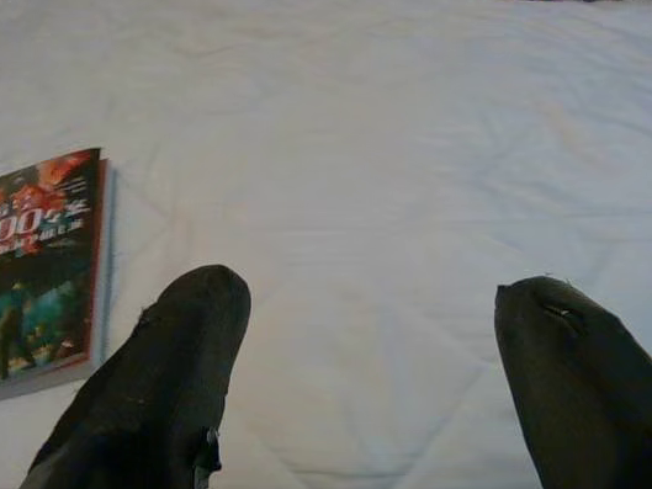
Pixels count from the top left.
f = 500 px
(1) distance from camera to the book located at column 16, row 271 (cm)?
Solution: 34.3 cm
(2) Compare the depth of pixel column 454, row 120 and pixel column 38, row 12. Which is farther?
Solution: pixel column 38, row 12
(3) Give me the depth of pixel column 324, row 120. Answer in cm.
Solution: 43.9 cm
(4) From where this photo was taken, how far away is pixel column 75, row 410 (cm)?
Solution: 6.4 cm
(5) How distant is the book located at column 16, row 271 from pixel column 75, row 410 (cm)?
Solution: 33.1 cm
